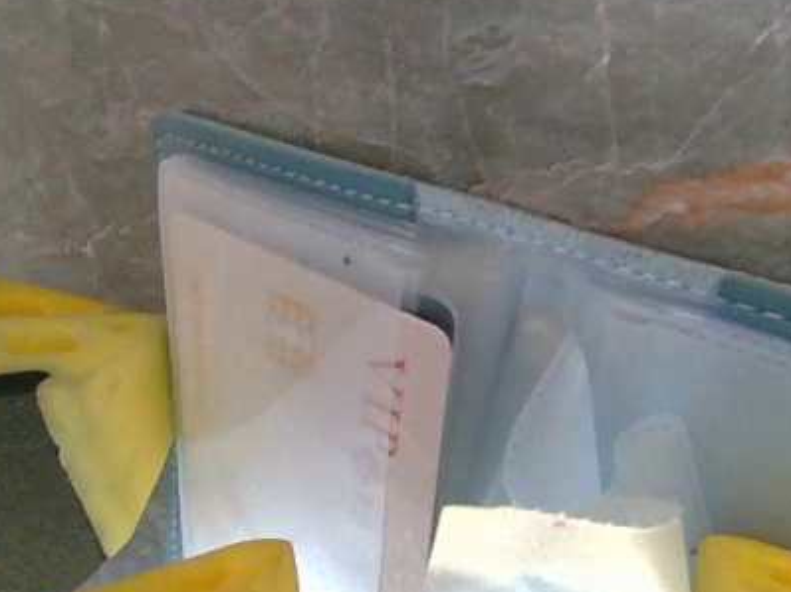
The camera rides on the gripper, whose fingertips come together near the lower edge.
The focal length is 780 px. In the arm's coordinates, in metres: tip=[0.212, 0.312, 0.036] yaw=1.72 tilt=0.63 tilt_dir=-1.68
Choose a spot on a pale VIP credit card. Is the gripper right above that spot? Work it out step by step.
Pale VIP credit card: at (310, 379)
Where the gripper would land: (531, 539)
Gap right in the image: about -0.040 m
Gap up in the image: about 0.012 m
Image right, in the arm's axes = (cos(yaw), sin(yaw)) = (cos(1.72), sin(1.72)) = (-0.149, 0.989)
Image up, in the arm's axes = (-sin(yaw), cos(yaw)) = (-0.989, -0.149)
Move = gap right * image right + gap up * image up = -0.040 * (-0.149, 0.989) + 0.012 * (-0.989, -0.149) = (-0.006, -0.041) m
New position = tip + move = (0.212, 0.312) + (-0.006, -0.041) = (0.206, 0.271) m
Distance to move = sqrt((-0.006)^2 + (-0.041)^2) = 0.041 m
Lined up (within 0.02 m)? 0.041 >= 0.02, so no
